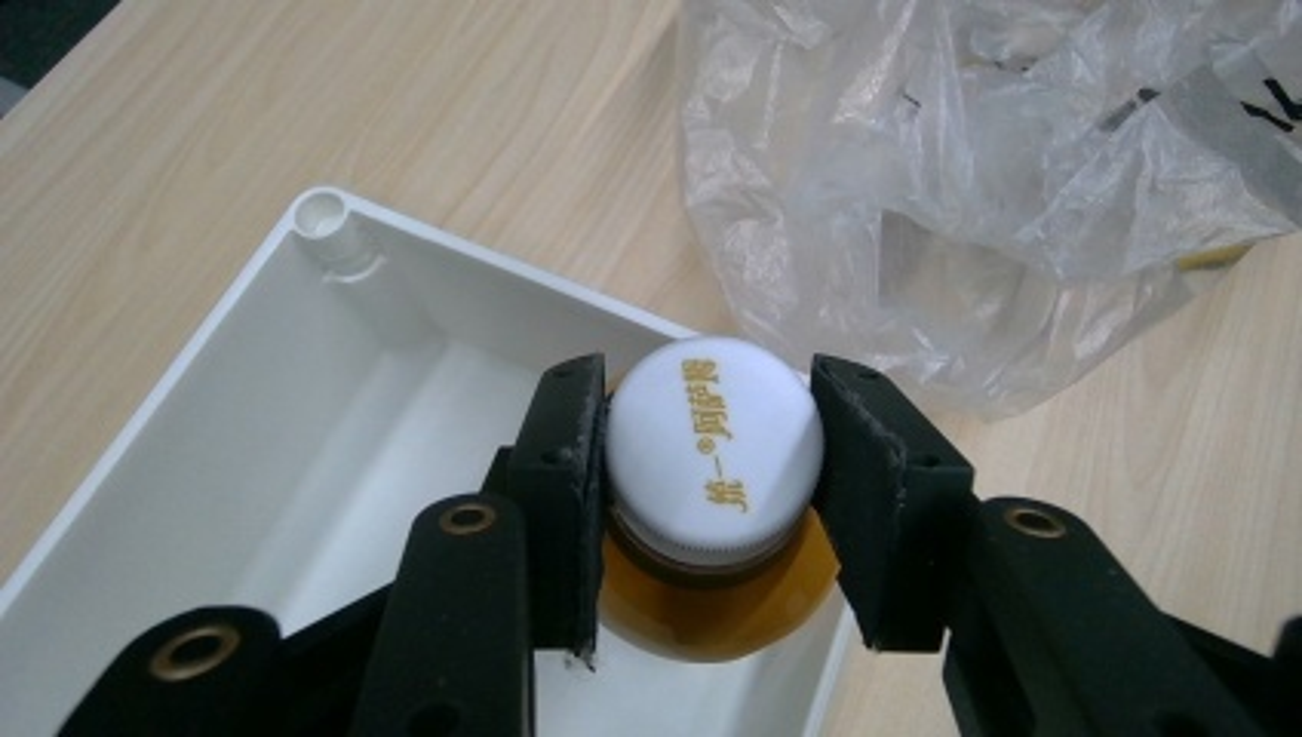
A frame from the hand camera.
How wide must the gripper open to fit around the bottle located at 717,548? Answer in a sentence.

I'd put it at 1.0 inches.

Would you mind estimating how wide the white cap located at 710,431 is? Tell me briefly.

Around 1.2 inches, I'd say.

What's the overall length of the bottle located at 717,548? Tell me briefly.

Best guess, 1.9 inches.

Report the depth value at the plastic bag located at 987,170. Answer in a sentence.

It's about 9.0 inches away.

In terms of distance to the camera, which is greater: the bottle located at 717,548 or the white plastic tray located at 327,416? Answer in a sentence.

The more distant is the white plastic tray.

